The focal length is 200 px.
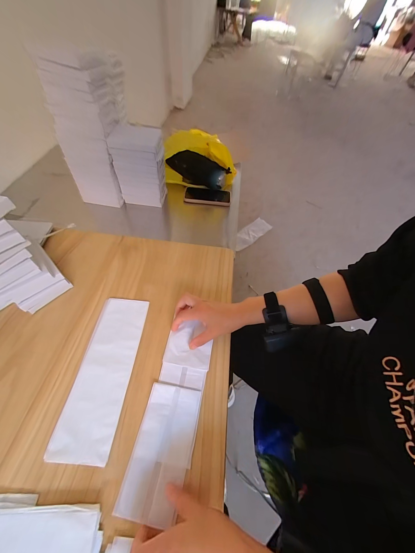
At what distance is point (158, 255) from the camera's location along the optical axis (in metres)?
0.49

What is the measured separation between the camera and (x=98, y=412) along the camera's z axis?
31.3 centimetres

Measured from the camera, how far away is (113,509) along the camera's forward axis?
0.26 meters

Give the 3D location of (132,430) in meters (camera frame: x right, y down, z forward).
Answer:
(-0.114, 0.233, 0.308)

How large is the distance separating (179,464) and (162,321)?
0.700 ft

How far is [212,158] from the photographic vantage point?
2.394 ft

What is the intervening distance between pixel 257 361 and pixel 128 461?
0.843ft

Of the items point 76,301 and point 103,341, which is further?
point 76,301

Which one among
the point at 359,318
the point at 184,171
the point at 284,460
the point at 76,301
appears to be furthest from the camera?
the point at 184,171

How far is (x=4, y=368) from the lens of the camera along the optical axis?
343 mm

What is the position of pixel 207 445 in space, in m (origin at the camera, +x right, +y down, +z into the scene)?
(-0.001, 0.252, 0.302)

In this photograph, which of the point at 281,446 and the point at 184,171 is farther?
the point at 184,171

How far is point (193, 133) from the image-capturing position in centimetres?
65.3

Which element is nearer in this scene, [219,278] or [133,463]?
[133,463]

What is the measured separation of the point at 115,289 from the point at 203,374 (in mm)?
255

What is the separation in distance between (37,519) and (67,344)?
215 millimetres

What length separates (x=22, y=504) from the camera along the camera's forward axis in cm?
25.3

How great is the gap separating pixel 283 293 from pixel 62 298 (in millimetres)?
441

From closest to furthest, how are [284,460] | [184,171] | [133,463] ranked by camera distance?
[133,463] < [284,460] < [184,171]

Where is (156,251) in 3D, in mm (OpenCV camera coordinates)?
(-125, -62, 502)

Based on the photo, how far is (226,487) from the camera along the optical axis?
636 millimetres

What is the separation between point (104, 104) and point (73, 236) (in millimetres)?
323

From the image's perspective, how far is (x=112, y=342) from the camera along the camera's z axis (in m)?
0.37
